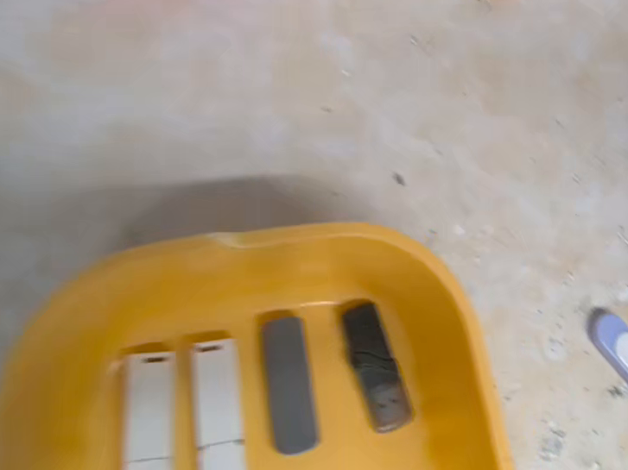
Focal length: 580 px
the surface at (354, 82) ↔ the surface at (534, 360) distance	17 cm
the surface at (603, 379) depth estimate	28 cm
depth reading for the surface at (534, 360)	28 cm
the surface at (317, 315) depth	28 cm
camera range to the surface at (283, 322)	27 cm
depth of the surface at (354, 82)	32 cm
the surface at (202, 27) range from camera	32 cm
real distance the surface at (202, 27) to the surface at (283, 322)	15 cm
